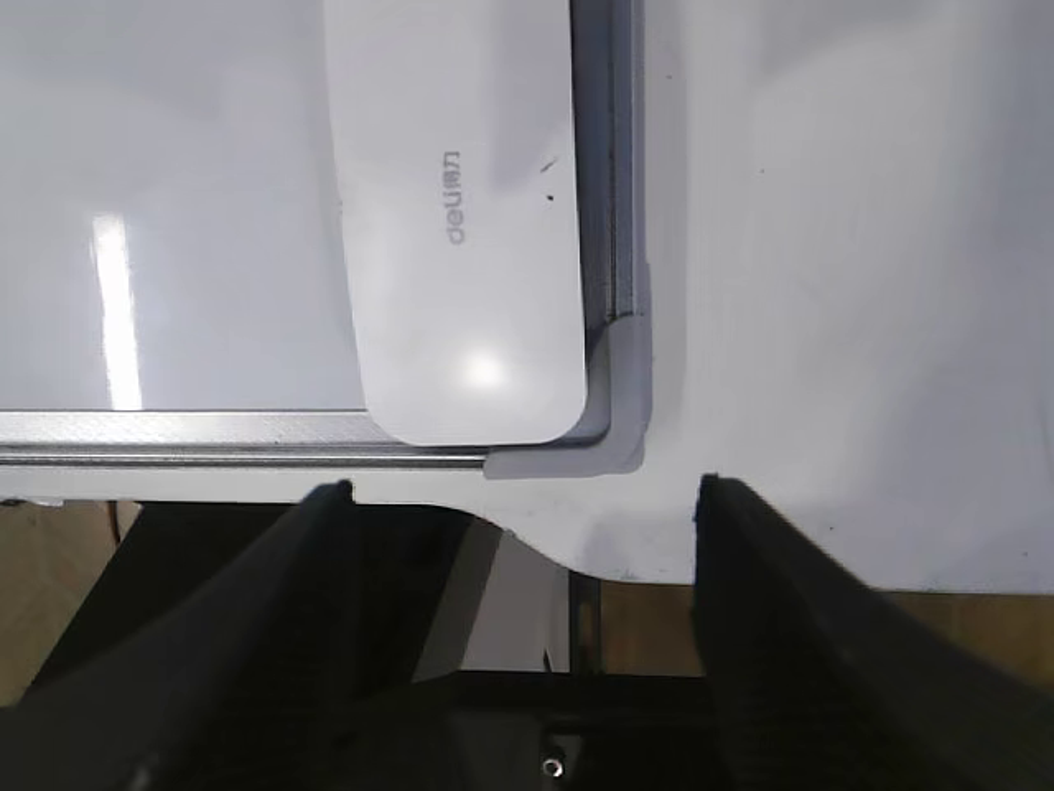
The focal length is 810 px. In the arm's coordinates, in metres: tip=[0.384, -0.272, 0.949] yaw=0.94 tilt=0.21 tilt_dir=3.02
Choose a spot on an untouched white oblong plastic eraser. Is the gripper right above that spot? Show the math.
Untouched white oblong plastic eraser: pixel (463, 216)
Where the gripper would land: (553, 374)
Gap right in the picture ~ -0.024 m
Gap up in the picture ~ 0.041 m
Picture right, in the arm's axes = (cos(yaw), sin(yaw)) = (cos(0.94), sin(0.94)) = (0.590, 0.808)
Picture up, in the arm's axes = (-sin(yaw), cos(yaw)) = (-0.808, 0.590)
Move = gap right * picture right + gap up * picture up = -0.024 * (0.590, 0.808) + 0.041 * (-0.808, 0.590) = (-0.047, 0.005) m
Goal = tip + move = (0.384, -0.272) + (-0.047, 0.005) = (0.337, -0.267) m
Length of the move = sqrt((-0.047)**2 + 0.005**2) = 0.047 m
Lined up (within 0.02 m)? 0.047 >= 0.02, so no
